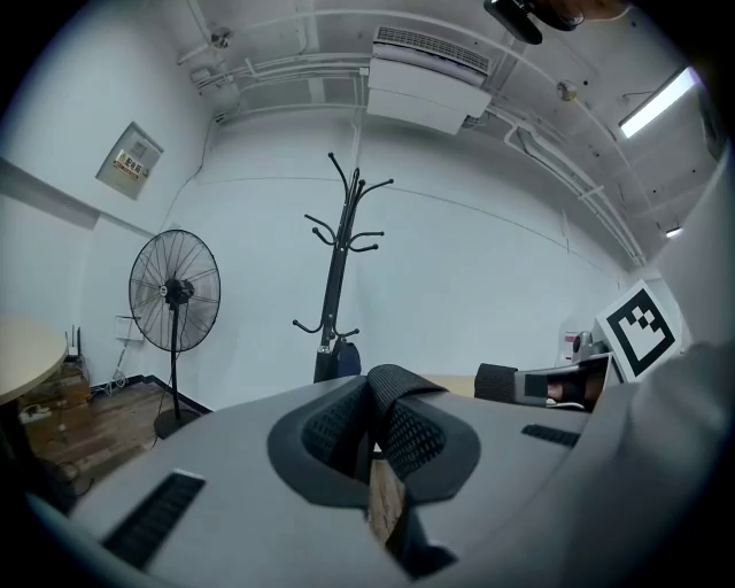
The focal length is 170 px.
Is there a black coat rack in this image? Yes
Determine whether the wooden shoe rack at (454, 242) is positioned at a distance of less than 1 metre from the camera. Not in frame
